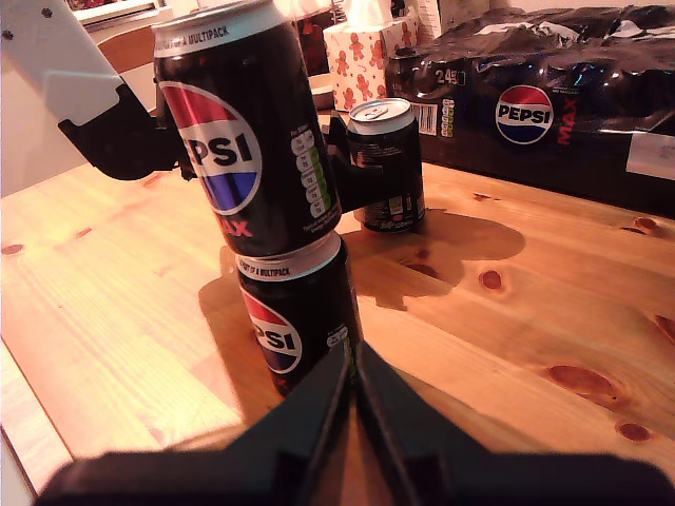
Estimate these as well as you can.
Identify the one closer to the camera: the patterned box located at (x=364, y=54) or the top can located at (x=248, y=138).
The top can
Is distance camera to the shrink-wrapped black multipack located at (x=548, y=105) smaller than 90 centimeters? Write 1 for yes and 0 for no.
1
Depth estimate for the bottom can located at (x=296, y=322), please. (Unit: cm)
Approx. 26.4 centimeters
depth from camera for the spot at pixel (x=290, y=406)
(Unit: cm)
Approx. 9.3 centimeters
Does the gap between the lens and the spot at pixel (x=286, y=330) exceed 50 centimeters? Write 1 for yes and 0 for no.
0
From this vantage point, how far off is the spot at pixel (x=209, y=211)? (Unit: cm)
Approx. 57.0 centimeters
